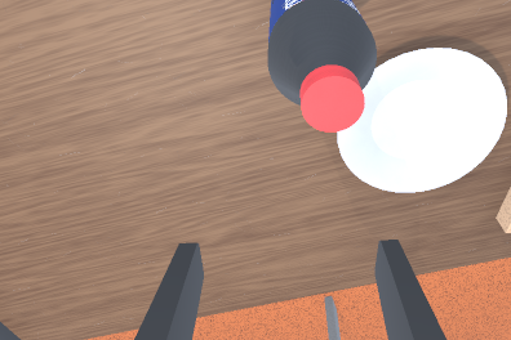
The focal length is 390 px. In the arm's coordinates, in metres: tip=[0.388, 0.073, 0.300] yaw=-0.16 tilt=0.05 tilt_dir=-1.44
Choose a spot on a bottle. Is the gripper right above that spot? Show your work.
Bottle: pixel (319, 48)
Where the gripper would land: (283, 33)
Offset right in the image: about 0.018 m
Offset up in the image: about 0.041 m (as if seen from straight overhead; perspective puts the point's pixel below the landing spot)
Image right, in the arm's axes = (cos(yaw), sin(yaw)) = (cos(-0.16), sin(-0.16)) = (0.987, -0.159)
Image up, in the arm's axes = (-sin(yaw), cos(yaw)) = (0.159, 0.987)
Move = offset right * image right + offset up * image up = 0.018 * (0.987, -0.159) + 0.041 * (0.159, 0.987) = (0.024, 0.038) m
New position = tip + move = (0.388, 0.073) + (0.024, 0.038) = (0.412, 0.111) m
Distance to move = sqrt(0.024^2 + 0.038^2) = 0.045 m
Lined up (within 0.02 m)? 0.045 >= 0.02, so no
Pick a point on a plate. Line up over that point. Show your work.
Plate: pixel (425, 120)
Where the gripper would land: (283, 33)
Offset right in the image: about 0.142 m
Offset up in the image: about -0.090 m
Image right, in the arm's axes = (cos(yaw), sin(yaw)) = (cos(-0.16), sin(-0.16)) = (0.987, -0.159)
Image up, in the arm's axes = (-sin(yaw), cos(yaw)) = (0.159, 0.987)
Move = offset right * image right + offset up * image up = 0.142 * (0.987, -0.159) + (-0.090) * (0.159, 0.987) = (0.126, -0.111) m
New position = tip + move = (0.388, 0.073) + (0.126, -0.111) = (0.514, -0.038) m
Distance to move = sqrt(0.126^2 + (-0.111)^2) = 0.168 m
Lined up before moving (within 0.02 m)? 0.168 >= 0.02, so no
